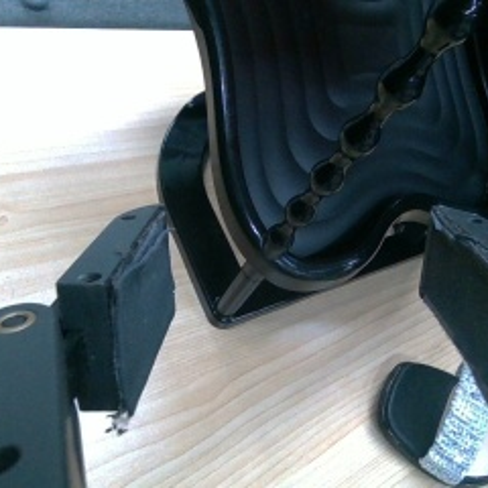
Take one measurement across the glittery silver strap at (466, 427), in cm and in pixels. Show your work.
True size ≈ 3.6 cm
Edge pixels: (442, 417), (484, 436)
Size in the image = √((484 − 442)² + (436 − 417)²) = 46 px
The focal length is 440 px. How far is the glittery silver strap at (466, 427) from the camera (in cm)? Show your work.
Distance = focal length × true size / size in the image = 440 × 3.6 / 46 = 34.4 cm
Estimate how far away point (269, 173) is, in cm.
27.1
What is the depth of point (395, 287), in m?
0.427
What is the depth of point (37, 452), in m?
0.049
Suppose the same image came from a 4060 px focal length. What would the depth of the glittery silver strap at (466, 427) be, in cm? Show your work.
Distance = focal length × true size / size in the image = 4060 × 3.6 / 46 = 317.7 cm
